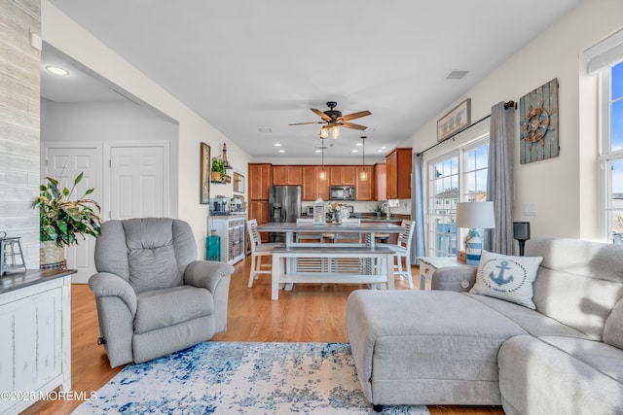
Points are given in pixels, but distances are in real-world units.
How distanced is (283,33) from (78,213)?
212 centimetres

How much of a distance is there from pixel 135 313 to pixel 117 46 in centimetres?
240

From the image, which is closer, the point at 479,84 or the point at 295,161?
the point at 479,84

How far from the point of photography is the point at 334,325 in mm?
2830

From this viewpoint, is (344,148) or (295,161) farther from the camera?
(295,161)

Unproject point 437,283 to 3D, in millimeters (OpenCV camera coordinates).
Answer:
(1031, 621, 2430)

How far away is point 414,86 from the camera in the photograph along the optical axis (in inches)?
141

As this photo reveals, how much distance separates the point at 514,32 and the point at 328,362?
303 centimetres

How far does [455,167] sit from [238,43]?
3.38 metres

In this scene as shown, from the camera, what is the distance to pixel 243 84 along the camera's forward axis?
139 inches

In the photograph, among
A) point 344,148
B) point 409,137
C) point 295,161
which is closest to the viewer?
point 409,137

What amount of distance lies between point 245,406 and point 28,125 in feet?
7.43

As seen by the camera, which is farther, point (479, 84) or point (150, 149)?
point (150, 149)

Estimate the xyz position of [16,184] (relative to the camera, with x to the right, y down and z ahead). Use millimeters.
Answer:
(-1886, -149, 1896)

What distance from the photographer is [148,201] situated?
4.20m

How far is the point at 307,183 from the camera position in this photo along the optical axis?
8.25 meters

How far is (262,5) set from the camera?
2.17 m

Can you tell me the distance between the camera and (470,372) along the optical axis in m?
1.60

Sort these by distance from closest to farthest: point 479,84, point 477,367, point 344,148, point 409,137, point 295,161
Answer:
1. point 477,367
2. point 479,84
3. point 409,137
4. point 344,148
5. point 295,161

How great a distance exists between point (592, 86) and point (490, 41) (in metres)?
0.88

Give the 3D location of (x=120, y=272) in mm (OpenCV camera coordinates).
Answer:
(-1505, 513, 2338)

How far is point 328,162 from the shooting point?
8.45m

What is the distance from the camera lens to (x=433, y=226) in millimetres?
5180
